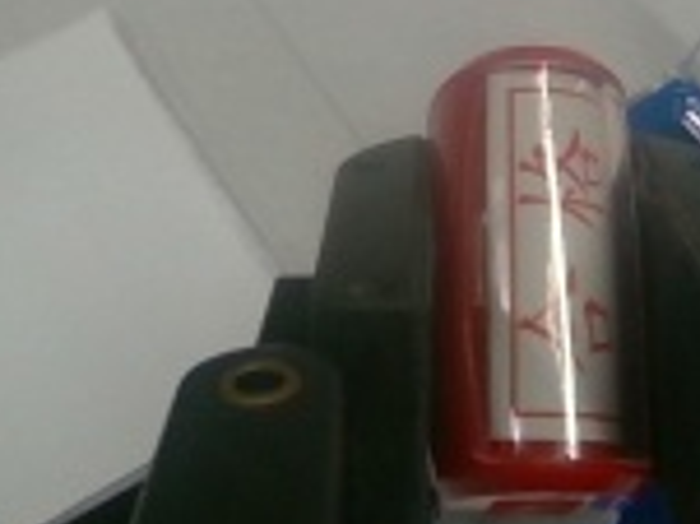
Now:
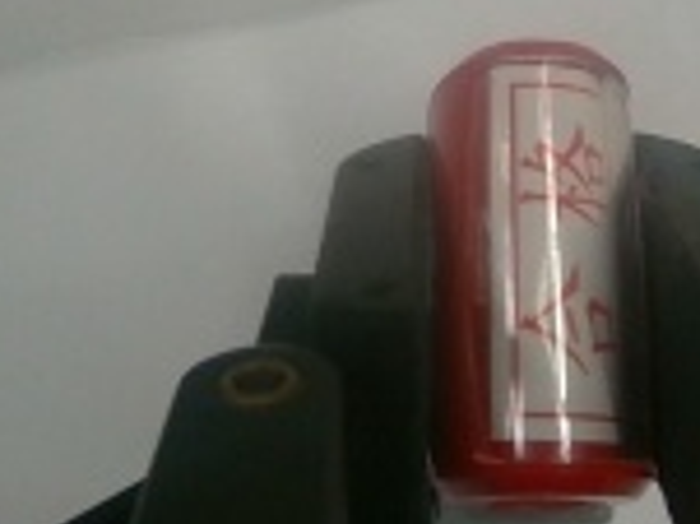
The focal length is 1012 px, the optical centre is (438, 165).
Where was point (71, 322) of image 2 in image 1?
out of view
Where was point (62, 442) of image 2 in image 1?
out of view
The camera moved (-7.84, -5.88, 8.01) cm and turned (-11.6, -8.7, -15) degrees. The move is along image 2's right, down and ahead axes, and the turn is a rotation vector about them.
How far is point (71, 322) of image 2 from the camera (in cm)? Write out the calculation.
Same point in image 1: out of view, so can't triangulate
Estimated depth ≈ 13.6 cm
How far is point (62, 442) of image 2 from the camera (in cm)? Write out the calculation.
Same point in image 1: out of view, so can't triangulate
Estimated depth ≈ 13.0 cm
